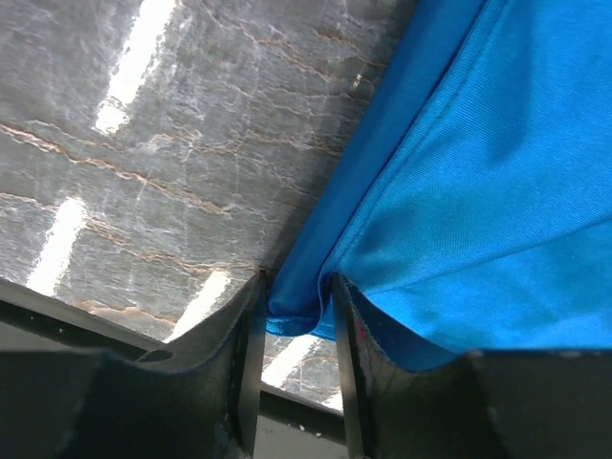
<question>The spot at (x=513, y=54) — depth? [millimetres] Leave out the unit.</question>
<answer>105</answer>
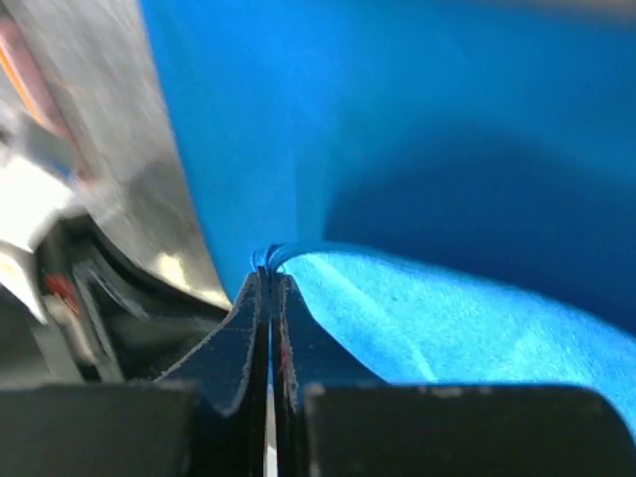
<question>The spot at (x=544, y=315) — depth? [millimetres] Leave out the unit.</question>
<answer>153</answer>
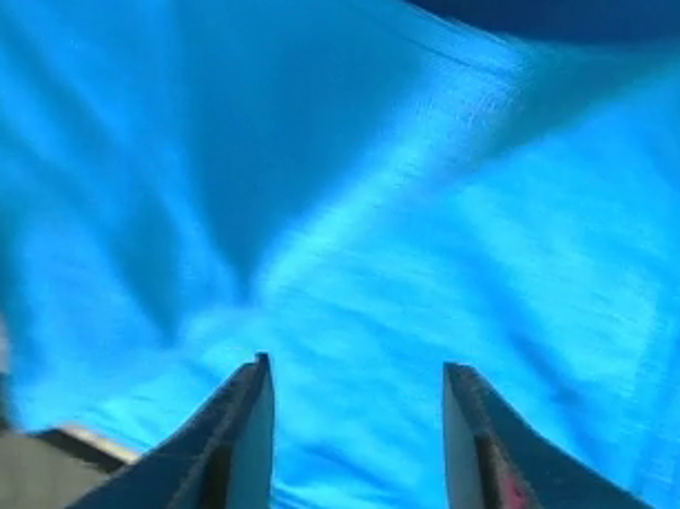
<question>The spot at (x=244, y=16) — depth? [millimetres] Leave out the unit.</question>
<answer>187</answer>
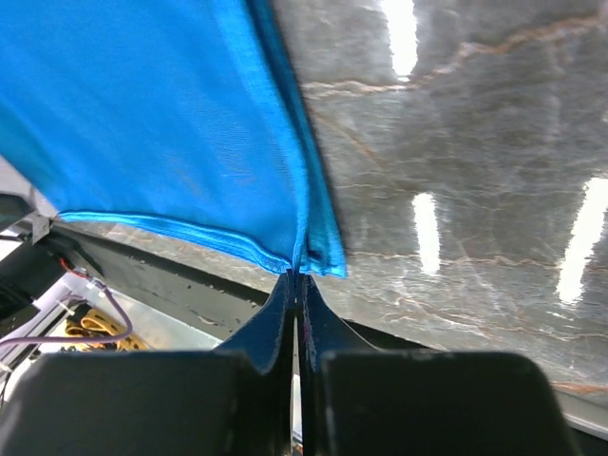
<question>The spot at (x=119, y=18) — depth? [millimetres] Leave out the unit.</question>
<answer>121</answer>
